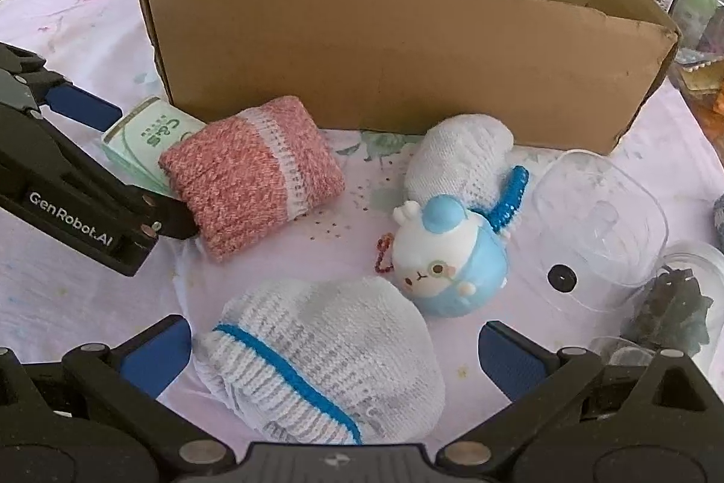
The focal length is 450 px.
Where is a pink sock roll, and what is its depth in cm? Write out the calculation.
Position in the image: (255, 179)
Opposite edges: (224, 118), (283, 226)
Span in the image = sqrt((283 - 224)^2 + (226 - 118)^2) = 123 px
True span: about 5.7 cm
Depth = focal length * true span / span in the image = 450 * 5.7 / 123 = 20.9 cm
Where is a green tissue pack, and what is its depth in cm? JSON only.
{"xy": [144, 133], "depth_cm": 23.2}
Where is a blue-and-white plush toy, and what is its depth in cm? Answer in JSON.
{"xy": [447, 257], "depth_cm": 16.6}
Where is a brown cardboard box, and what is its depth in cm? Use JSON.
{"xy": [400, 34], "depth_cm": 20.2}
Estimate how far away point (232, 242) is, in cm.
20.2
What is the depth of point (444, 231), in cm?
16.8
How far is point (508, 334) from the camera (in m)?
0.12
